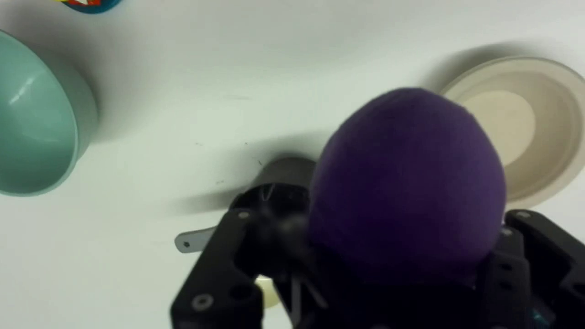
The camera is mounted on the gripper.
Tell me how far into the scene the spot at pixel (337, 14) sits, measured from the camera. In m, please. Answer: Estimated at 0.325 m.
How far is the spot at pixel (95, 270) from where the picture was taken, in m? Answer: Depth: 0.495 m.
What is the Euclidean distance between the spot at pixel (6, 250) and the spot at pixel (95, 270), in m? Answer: About 0.138 m apart.
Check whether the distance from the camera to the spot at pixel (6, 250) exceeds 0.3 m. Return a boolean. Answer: true
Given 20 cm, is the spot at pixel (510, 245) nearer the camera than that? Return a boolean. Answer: true
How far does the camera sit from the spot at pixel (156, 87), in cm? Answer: The spot at pixel (156, 87) sits about 37.6 cm away.
